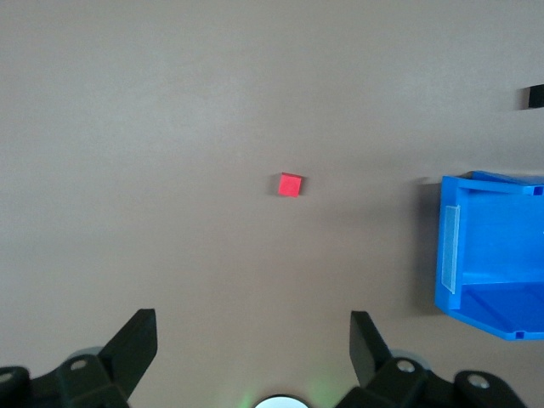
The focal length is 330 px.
Prompt: How much is the distance from the spot at <150, 234> to the spot at <300, 281> (cm)? Format: JSON
Response: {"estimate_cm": 30.6}

Prompt: What's the depth to the spot at <223, 115> (cm)? Format: JSON
Response: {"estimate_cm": 58.0}

Prompt: How far apart are the spot at <232, 201> and the spot at <257, 98> in real space, point to point (cm)? Format: JSON
Response: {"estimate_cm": 18.9}

Prompt: Let me know the depth of the spot at <520, 99>. Give it in cm. Format: JSON
Response: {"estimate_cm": 55.1}

Prompt: please estimate depth for the spot at <150, 234>
Give it in cm. Format: JSON
Response: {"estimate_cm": 63.5}

Prompt: what is distance of the spot at <232, 201> to the camera
Give it in cm. Format: JSON
Response: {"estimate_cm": 61.4}

